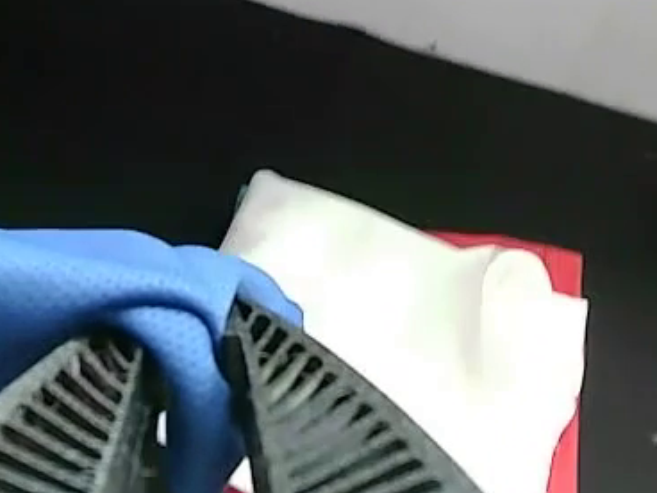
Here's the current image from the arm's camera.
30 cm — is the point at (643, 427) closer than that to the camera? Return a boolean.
false
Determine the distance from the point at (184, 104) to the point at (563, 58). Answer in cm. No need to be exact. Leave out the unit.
25
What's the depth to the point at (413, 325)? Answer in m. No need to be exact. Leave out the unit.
0.42
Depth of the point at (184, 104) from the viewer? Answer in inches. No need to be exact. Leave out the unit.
18
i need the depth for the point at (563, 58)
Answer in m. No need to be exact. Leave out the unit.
0.55
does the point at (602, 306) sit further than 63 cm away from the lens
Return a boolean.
false
